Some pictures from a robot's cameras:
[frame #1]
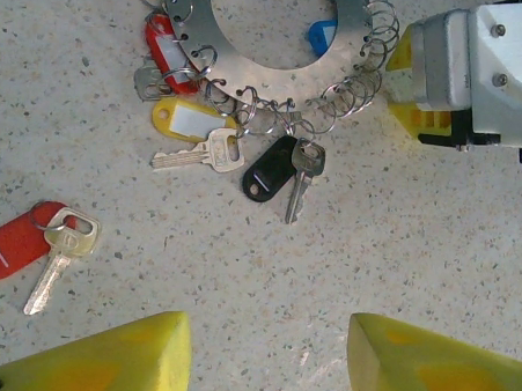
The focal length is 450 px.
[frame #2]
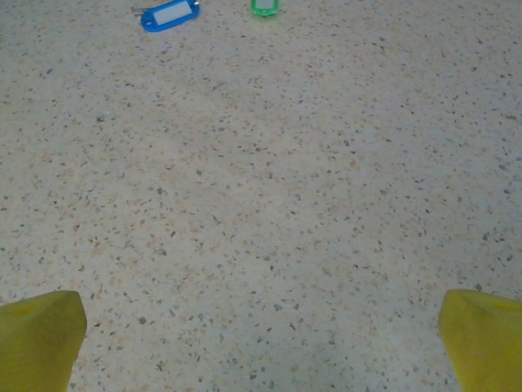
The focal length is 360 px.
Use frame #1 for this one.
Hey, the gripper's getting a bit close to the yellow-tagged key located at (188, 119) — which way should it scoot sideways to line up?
left

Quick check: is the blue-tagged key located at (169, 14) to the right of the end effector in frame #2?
no

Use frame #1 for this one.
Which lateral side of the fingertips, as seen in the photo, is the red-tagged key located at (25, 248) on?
left

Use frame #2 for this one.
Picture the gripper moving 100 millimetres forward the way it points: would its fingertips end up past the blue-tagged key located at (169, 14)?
no

